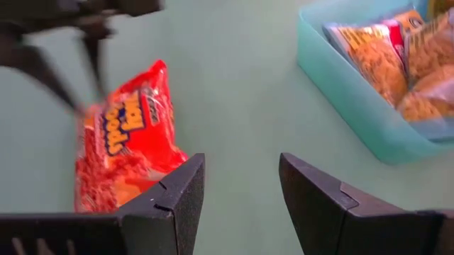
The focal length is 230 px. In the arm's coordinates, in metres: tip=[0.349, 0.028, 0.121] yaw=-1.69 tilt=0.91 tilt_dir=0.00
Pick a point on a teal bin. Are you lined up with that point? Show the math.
Teal bin: pixel (362, 99)
Spot straight below the gripper: (256, 216)
Offset right in the picture: about 0.102 m
Offset up in the picture: about 0.091 m
Picture right, in the arm's axes = (cos(yaw), sin(yaw)) = (cos(-1.69), sin(-1.69)) = (-0.119, -0.993)
Picture up, in the arm's axes = (-sin(yaw), cos(yaw)) = (0.993, -0.119)
Move = offset right * picture right + offset up * picture up = 0.102 * (-0.119, -0.993) + 0.091 * (0.993, -0.119) = (0.078, -0.112) m
Goal = tip + move = (0.349, 0.028) + (0.078, -0.112) = (0.427, -0.084) m
Distance to move = sqrt(0.078^2 + (-0.112)^2) = 0.136 m
Lined up (within 0.02 m)? 0.136 >= 0.02, so no
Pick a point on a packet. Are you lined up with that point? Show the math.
Packet: pixel (124, 145)
Spot straight below the gripper: (256, 216)
Offset right in the picture: about -0.111 m
Offset up in the picture: about 0.051 m
Picture right, in the arm's axes = (cos(yaw), sin(yaw)) = (cos(-1.69), sin(-1.69)) = (-0.119, -0.993)
Picture up, in the arm's axes = (-sin(yaw), cos(yaw)) = (0.993, -0.119)
Move = offset right * picture right + offset up * picture up = -0.111 * (-0.119, -0.993) + 0.051 * (0.993, -0.119) = (0.064, 0.104) m
Goal = tip + move = (0.349, 0.028) + (0.064, 0.104) = (0.413, 0.132) m
Distance to move = sqrt(0.064^2 + 0.104^2) = 0.122 m
Lined up (within 0.02 m)? 0.122 >= 0.02, so no
